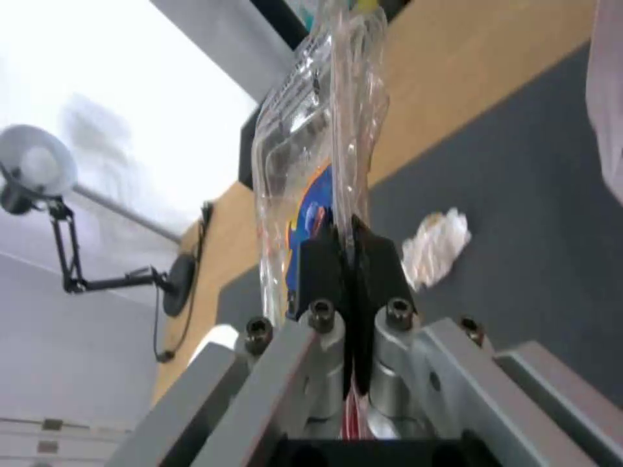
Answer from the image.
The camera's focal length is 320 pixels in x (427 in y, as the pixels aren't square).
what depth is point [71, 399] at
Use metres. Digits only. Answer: 1.012
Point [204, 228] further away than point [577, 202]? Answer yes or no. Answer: Yes
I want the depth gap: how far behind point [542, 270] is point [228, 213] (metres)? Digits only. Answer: 0.545
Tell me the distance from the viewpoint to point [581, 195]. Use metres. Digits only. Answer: 0.311
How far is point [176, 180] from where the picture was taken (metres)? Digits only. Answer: 0.921
